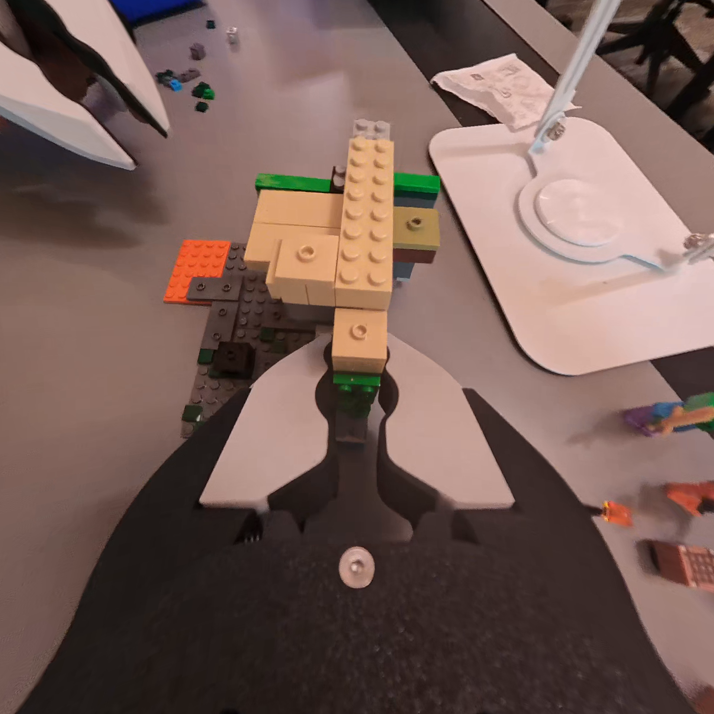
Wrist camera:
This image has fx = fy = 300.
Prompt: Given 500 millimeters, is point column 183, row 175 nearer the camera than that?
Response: Yes.

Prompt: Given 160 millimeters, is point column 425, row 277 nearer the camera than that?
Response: No.

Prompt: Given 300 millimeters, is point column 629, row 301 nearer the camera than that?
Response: Yes.

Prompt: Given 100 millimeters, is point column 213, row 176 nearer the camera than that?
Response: No.

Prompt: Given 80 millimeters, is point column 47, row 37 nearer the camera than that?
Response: No.

